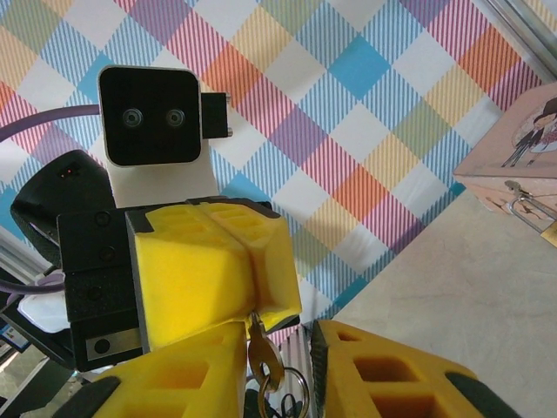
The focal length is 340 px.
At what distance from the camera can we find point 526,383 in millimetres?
326

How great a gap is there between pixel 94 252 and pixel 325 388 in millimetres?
111

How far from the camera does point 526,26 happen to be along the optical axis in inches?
24.14

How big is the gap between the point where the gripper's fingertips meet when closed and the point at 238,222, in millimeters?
38

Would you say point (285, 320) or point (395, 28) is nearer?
point (285, 320)

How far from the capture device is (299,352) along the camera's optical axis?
0.705 m

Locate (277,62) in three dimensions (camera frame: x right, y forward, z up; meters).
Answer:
(0.005, 0.652, 0.283)

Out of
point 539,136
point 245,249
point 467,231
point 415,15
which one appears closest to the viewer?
point 245,249

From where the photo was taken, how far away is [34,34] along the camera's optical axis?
2.113 feet

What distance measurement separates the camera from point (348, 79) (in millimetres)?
659

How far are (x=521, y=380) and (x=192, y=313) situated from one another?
0.382 m

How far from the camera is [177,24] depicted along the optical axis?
25.06 inches

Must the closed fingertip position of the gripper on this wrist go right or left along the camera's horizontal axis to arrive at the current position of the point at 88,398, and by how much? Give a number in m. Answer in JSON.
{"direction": "left", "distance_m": 0.033}

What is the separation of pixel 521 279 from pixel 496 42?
48.1cm

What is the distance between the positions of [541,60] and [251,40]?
0.544m

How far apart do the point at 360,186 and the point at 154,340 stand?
0.656 m

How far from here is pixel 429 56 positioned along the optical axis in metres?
0.647

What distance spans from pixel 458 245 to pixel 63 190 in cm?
54.2

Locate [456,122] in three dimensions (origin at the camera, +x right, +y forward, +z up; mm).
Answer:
(363, 677, 175)

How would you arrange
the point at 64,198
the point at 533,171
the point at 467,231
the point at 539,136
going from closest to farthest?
1. the point at 64,198
2. the point at 533,171
3. the point at 539,136
4. the point at 467,231

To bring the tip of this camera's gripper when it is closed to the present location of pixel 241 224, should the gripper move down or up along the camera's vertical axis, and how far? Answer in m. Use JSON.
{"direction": "up", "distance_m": 0.031}

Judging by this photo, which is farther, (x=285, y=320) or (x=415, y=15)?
(x=415, y=15)

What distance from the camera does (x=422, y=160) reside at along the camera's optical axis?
69.5 cm

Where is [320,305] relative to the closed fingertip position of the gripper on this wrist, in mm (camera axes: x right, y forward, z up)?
(104, 684, -181)

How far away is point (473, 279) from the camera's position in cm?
46.6

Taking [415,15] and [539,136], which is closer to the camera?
[539,136]

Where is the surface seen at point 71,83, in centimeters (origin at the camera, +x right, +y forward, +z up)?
(-39.7, 66.4, 24.9)
